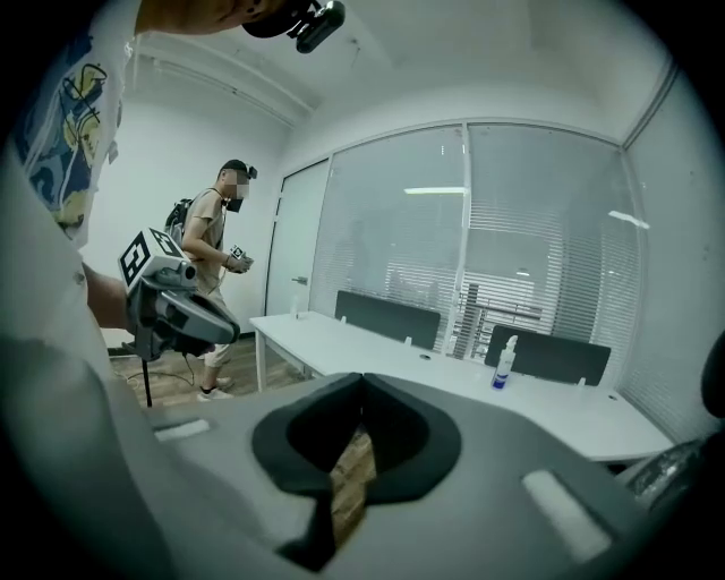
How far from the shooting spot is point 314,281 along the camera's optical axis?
157.7cm

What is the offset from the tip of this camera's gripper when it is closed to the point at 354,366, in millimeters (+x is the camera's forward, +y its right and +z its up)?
(623, -36, -305)

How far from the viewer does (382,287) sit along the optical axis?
1197mm

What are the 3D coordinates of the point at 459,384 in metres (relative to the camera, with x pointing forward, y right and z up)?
(0.634, 0.422, -0.428)

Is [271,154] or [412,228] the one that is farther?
[271,154]

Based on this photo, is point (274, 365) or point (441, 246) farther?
point (274, 365)

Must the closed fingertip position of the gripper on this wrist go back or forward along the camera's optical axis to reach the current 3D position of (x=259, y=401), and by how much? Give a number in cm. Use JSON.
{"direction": "back", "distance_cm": 5.2}

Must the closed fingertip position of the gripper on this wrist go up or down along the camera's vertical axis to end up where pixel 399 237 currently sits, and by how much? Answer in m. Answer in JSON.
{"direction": "up", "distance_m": 0.400}

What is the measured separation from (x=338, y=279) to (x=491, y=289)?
1103 mm

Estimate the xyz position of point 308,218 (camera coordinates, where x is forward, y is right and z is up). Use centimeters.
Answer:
(169.9, -58.4, 74.0)

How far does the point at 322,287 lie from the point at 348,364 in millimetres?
900

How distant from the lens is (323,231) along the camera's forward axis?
5.039 feet

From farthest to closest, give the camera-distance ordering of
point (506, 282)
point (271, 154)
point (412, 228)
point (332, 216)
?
point (271, 154), point (332, 216), point (412, 228), point (506, 282)

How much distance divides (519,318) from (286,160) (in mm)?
3140

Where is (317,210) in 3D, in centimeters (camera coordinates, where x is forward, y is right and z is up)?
(160.3, -46.1, 78.0)

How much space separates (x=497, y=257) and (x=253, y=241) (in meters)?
2.494

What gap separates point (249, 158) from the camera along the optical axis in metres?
1.675

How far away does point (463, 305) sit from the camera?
0.906m

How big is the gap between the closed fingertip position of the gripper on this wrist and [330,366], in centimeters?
68.0

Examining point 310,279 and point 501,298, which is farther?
point 310,279

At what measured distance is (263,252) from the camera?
2079 mm

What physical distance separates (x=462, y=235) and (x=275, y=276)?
6.633 feet

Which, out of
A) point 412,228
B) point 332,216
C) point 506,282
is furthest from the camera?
point 332,216

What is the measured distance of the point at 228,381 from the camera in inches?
49.03

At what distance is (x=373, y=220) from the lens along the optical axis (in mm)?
1258

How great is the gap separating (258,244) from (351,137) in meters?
1.697

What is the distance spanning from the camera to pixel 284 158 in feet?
6.787
